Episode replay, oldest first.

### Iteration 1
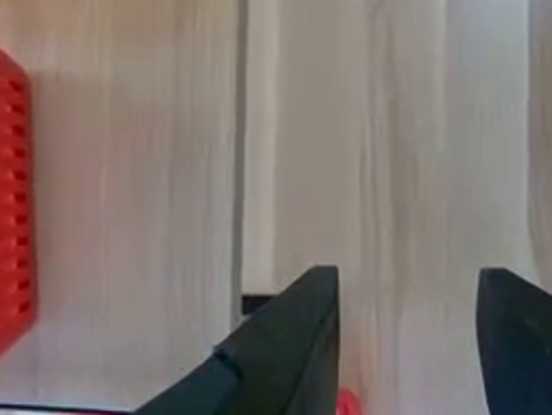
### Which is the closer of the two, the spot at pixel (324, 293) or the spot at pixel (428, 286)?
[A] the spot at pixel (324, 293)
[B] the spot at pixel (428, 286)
A

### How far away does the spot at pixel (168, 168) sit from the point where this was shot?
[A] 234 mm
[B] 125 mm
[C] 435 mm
A

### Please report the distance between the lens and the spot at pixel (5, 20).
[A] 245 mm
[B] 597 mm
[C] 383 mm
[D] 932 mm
A

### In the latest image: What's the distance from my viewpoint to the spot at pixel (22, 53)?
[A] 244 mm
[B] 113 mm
A


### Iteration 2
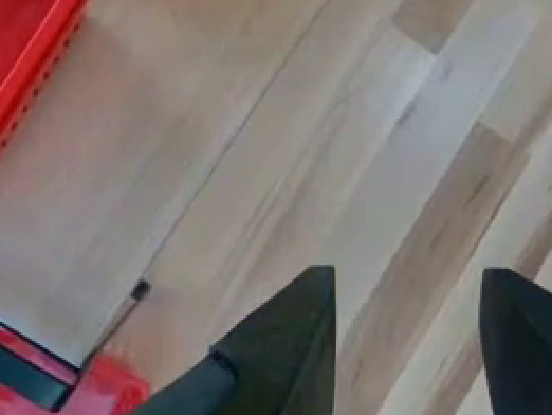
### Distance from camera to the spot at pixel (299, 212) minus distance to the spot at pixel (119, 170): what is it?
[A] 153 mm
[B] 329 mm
A

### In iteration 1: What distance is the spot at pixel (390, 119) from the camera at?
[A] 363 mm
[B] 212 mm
A

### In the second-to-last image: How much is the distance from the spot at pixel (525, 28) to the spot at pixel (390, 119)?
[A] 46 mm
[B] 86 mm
B

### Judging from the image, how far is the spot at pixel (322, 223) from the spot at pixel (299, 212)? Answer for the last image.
16 mm

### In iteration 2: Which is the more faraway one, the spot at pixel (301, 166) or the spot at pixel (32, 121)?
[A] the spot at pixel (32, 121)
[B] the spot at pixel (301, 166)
B

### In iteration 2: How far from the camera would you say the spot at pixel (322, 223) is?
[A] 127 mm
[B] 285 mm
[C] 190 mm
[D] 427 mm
D

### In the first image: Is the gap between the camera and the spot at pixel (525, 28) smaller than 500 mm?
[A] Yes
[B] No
A

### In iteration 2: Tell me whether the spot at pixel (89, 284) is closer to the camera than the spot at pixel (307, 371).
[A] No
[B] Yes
A

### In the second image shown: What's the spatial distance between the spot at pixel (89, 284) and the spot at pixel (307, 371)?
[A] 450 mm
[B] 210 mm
B

